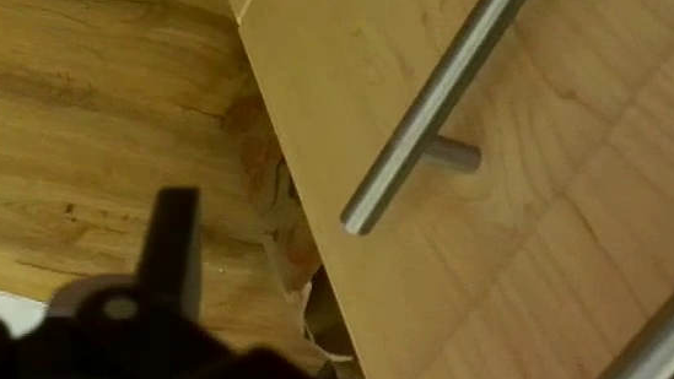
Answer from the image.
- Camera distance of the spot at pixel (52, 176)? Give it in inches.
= 42.2
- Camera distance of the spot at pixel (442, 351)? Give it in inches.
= 16.0
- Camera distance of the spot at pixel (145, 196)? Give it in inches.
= 44.4
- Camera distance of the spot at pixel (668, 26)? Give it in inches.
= 13.0
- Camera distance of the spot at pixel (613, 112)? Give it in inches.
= 13.6
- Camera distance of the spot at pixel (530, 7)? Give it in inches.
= 15.4
